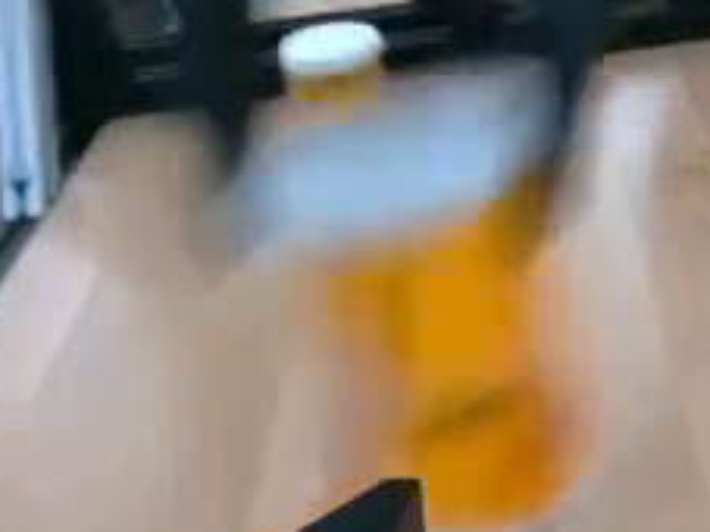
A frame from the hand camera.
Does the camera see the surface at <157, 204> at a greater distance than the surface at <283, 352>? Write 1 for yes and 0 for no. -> 1
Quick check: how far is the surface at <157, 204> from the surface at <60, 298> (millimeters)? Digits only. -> 78
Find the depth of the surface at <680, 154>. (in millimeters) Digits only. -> 455
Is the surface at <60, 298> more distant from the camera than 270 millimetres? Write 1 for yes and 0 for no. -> 1
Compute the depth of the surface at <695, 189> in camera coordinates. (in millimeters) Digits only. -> 425
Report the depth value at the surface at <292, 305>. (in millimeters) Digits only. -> 417
